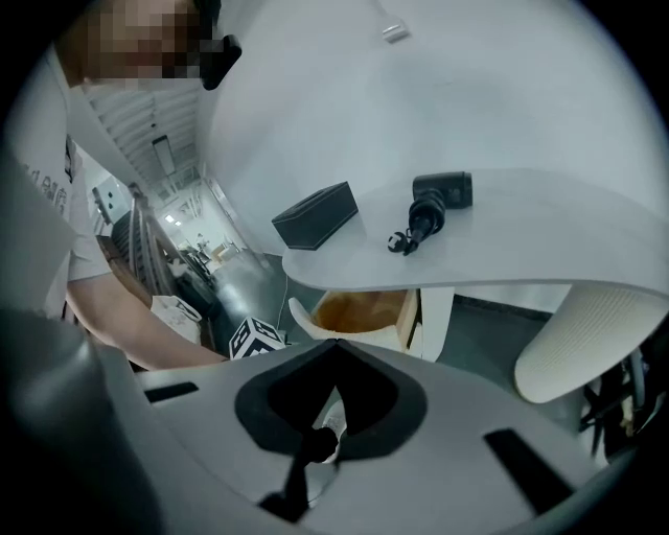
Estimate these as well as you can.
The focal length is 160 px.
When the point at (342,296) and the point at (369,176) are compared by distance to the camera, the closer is the point at (342,296).
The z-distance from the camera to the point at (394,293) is 14.2 inches.
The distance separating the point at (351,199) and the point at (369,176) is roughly 14.9 inches.
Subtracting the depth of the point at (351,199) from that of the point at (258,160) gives 28.1 inches.
